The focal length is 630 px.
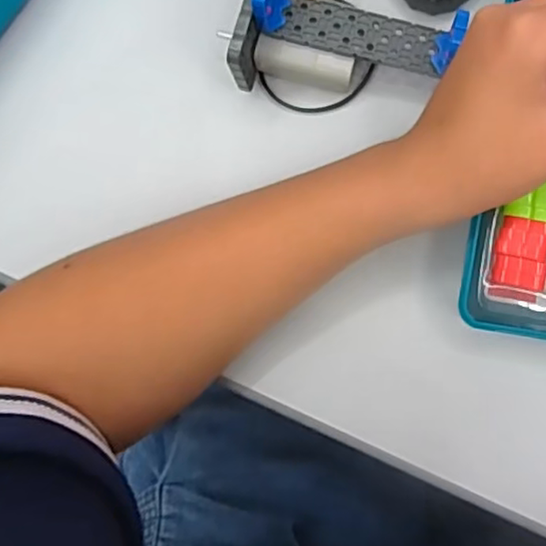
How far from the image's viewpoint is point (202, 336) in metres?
0.29

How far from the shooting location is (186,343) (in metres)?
0.29

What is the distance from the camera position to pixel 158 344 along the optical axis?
11.32 inches

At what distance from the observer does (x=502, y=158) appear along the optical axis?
234 mm

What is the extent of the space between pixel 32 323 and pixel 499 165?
198mm

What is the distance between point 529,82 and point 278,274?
13.3cm

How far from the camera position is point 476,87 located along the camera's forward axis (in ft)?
0.76

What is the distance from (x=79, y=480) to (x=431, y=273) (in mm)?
172

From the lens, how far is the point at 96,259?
0.30 m

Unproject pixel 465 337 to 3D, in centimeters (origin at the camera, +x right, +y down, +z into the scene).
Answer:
(9.8, 3.2, 31.2)

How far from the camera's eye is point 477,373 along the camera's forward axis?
310mm

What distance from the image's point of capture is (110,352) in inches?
11.33

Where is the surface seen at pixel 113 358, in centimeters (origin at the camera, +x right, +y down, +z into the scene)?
(-6.1, 3.2, 28.9)

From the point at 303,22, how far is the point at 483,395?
0.21m

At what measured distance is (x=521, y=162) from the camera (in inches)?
9.22

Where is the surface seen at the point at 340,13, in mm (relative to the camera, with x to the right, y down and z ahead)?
(34, -133, 307)
